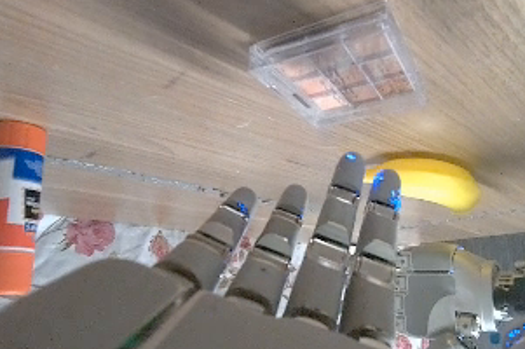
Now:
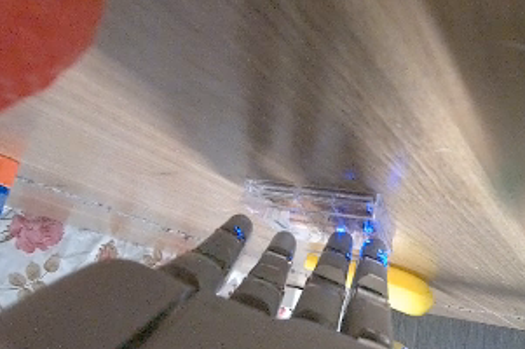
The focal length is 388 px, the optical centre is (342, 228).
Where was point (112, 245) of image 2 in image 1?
[161, 235]
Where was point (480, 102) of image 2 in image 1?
out of view
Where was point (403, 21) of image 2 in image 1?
out of view
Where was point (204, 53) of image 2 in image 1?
out of view
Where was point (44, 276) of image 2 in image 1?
hidden
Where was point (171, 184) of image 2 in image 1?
[184, 99]
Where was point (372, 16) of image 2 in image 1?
out of view
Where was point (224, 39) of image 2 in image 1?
out of view
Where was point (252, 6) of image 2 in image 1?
out of view
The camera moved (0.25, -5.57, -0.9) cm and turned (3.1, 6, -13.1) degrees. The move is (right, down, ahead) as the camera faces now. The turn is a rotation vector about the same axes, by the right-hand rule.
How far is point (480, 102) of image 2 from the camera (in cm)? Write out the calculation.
In image 1: out of view, so can't triangulate
Estimated depth ≈ 9.8 cm
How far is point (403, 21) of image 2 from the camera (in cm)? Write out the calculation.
In image 1: out of view, so can't triangulate
Estimated depth ≈ 7.8 cm
